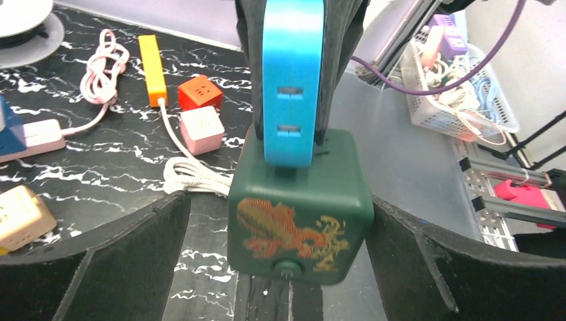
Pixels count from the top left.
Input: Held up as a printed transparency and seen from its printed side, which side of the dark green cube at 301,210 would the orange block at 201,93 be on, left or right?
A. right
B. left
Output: B.
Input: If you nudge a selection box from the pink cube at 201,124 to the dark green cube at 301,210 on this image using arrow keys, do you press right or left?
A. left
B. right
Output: B.
